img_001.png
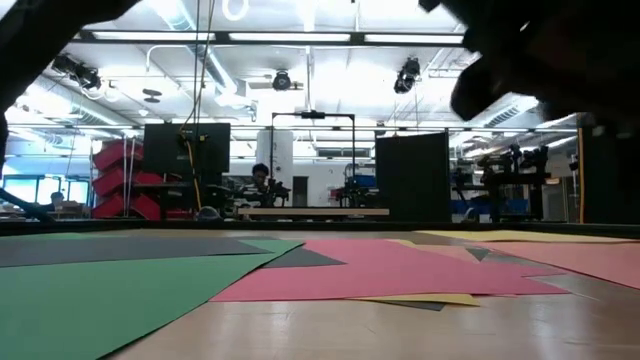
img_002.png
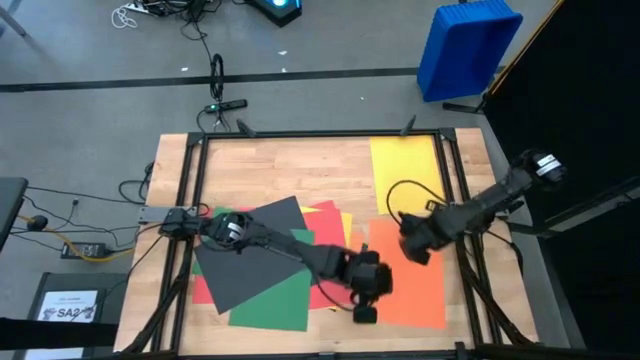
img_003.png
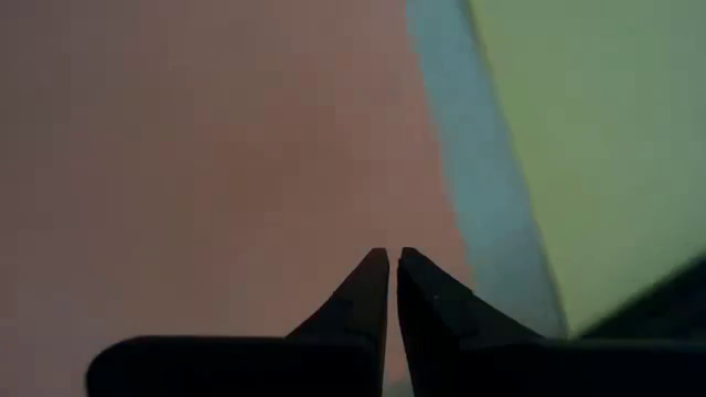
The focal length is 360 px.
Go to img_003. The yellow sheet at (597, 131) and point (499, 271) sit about 3.1 inches from each other.
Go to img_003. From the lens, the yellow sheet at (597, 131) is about 6.3 inches away.
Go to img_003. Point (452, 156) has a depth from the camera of 5.7 inches.
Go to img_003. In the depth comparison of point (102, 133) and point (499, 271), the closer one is point (102, 133).
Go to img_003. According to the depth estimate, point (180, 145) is 4.7 inches from the camera.
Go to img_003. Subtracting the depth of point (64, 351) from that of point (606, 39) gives 1.2 inches.
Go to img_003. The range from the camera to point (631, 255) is 7.1 inches.
